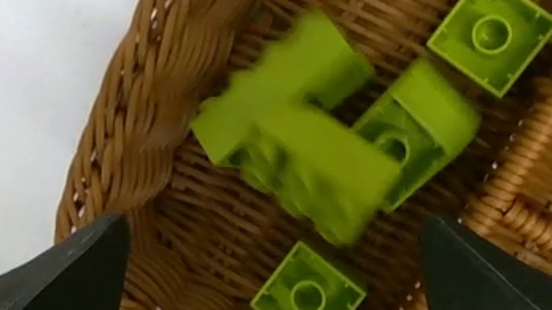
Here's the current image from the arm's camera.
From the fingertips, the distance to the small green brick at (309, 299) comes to 3.8 inches.
